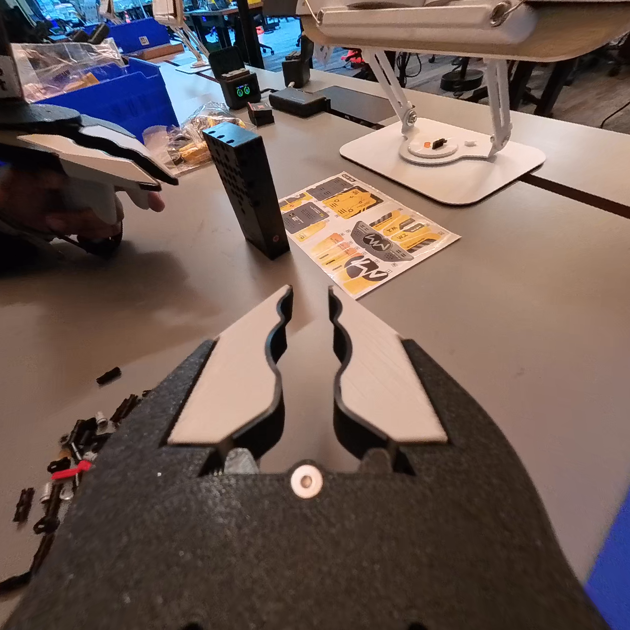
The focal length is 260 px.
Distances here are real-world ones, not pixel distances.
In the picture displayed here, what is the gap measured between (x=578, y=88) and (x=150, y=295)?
141.43 inches

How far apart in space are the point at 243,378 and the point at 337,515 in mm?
45

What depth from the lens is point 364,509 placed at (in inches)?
1.89

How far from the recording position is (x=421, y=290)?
22.2 centimetres

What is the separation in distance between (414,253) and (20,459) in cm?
33.6

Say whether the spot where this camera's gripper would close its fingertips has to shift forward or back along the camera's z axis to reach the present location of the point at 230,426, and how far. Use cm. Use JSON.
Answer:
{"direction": "back", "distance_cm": 8.6}

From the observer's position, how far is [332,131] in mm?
453

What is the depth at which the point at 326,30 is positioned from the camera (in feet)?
0.90

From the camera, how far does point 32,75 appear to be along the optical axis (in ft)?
1.61

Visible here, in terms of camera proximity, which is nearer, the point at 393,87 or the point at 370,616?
the point at 370,616

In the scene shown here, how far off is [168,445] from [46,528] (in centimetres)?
16.4

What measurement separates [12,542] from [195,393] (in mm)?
186

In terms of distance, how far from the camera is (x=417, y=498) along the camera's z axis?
50 millimetres

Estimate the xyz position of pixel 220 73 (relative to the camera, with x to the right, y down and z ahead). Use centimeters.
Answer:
(-20.7, -52.6, 57.7)

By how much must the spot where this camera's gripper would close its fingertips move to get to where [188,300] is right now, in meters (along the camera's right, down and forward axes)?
(-0.118, 0.001, 0.094)

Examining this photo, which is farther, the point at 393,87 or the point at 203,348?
the point at 393,87

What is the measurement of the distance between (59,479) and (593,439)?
1.022 feet

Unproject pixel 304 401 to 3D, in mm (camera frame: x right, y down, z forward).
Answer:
(-7, 58, 177)

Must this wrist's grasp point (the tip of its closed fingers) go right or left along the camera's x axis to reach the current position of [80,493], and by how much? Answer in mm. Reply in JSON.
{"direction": "left", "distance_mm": 48}

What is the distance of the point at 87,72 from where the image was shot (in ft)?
1.71

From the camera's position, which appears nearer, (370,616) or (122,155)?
(370,616)

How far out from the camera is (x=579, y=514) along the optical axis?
4.99 inches

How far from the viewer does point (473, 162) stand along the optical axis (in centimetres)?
32.7

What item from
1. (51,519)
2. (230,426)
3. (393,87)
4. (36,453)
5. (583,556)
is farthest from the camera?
(393,87)

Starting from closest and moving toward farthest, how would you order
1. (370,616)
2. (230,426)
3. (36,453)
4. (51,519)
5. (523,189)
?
1. (370,616)
2. (230,426)
3. (51,519)
4. (36,453)
5. (523,189)

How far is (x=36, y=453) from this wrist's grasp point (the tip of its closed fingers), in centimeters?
21.5

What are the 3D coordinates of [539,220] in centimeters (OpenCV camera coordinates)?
(21.6, -9.1, 25.5)
